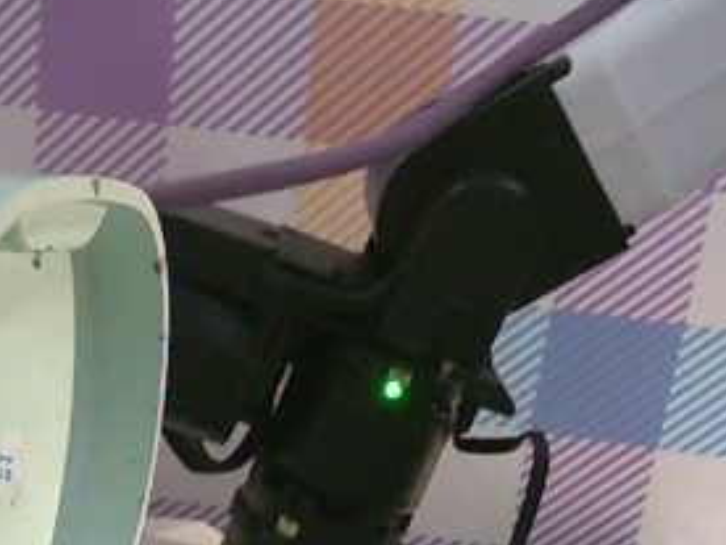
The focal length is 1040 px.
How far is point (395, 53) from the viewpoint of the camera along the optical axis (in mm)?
660

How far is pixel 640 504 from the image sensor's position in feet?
2.346

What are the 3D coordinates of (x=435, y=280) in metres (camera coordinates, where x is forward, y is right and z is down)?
(0.288, 0.020, 0.003)

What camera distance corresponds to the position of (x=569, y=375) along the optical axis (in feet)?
2.290

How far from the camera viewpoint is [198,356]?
0.993ft

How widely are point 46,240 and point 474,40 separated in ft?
1.969

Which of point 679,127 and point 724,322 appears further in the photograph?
point 724,322

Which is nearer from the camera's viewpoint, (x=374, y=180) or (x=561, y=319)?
(x=374, y=180)

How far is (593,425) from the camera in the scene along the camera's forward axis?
2.311 feet

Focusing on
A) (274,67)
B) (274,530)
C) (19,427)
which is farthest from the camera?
(274,67)

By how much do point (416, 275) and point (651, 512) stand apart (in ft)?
1.623

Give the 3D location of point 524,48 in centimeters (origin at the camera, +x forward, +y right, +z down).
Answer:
(31.9, 4.8, -6.6)

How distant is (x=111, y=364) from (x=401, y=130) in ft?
0.734

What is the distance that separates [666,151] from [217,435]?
154 mm

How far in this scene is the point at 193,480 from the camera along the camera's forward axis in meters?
0.724

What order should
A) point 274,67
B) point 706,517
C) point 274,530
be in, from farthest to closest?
point 706,517
point 274,67
point 274,530

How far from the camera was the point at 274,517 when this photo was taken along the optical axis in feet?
1.046

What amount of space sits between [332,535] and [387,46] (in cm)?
40.8

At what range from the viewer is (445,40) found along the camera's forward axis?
2.156ft

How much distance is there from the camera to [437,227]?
284mm

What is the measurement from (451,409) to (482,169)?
77 mm

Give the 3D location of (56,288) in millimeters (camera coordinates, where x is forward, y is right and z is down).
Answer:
(89, -27, 1)

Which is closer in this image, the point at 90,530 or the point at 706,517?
the point at 90,530
